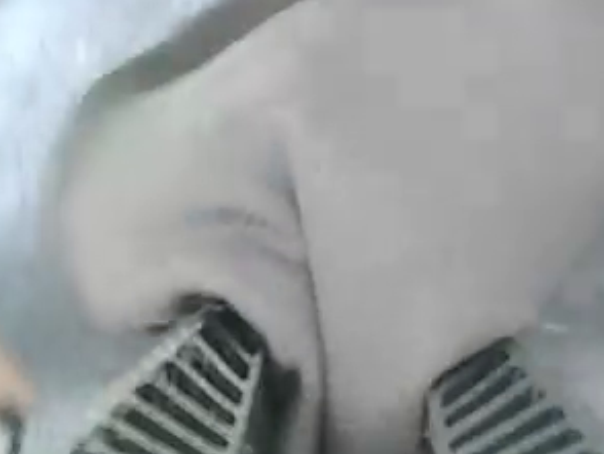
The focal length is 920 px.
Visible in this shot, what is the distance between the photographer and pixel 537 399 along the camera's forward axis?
0.341ft

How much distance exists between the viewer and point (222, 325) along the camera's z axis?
121 mm

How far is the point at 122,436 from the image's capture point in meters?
0.100

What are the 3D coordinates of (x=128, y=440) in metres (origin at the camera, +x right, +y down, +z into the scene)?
(-0.017, 0.022, 0.100)

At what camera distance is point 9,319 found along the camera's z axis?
0.312 metres

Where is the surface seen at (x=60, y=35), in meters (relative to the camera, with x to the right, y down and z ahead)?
(-0.078, -0.062, 0.309)

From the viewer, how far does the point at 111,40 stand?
30.7cm

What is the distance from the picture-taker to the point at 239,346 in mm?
118

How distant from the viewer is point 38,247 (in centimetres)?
31.1

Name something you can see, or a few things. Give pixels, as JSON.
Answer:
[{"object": "soft dark olive-grey cloth shirt", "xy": [440, 120]}]

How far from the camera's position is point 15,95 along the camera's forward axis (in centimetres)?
31.0
